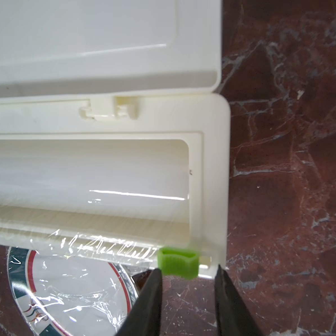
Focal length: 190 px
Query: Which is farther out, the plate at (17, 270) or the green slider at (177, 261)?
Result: plate
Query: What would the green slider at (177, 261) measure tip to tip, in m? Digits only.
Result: 0.023
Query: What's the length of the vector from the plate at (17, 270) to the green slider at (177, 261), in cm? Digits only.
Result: 26.1
